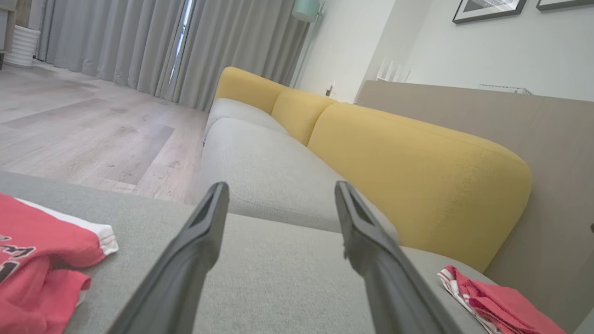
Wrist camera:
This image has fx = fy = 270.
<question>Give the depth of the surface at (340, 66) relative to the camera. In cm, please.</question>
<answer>It's about 235.9 centimetres away.</answer>
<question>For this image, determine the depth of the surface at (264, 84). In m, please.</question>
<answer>Close to 2.733 metres.</answer>
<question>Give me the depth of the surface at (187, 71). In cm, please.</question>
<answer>Approximately 324.2 centimetres.</answer>
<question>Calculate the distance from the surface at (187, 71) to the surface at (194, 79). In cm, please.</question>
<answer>~12.0 centimetres</answer>
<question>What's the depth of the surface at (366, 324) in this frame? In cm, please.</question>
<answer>It's about 30.0 centimetres away.</answer>
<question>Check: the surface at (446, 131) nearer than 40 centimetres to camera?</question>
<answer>Nope</answer>
